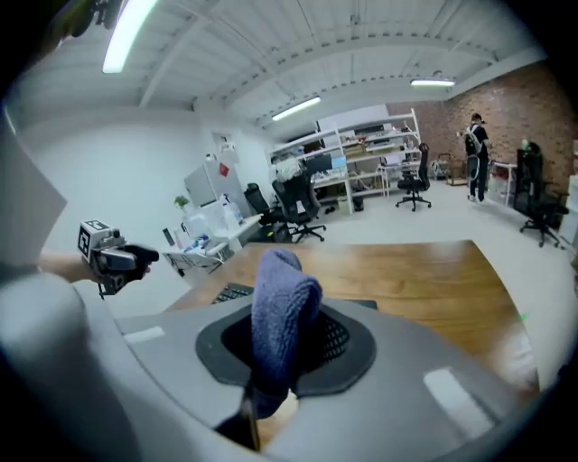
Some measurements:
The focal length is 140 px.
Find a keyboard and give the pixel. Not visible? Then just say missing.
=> (234, 291)
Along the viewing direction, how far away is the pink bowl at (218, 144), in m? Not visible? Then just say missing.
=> missing
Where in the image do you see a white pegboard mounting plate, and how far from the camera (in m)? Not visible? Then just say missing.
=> missing
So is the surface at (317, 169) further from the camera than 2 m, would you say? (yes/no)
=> Yes.
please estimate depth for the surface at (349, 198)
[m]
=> 2.44 m.
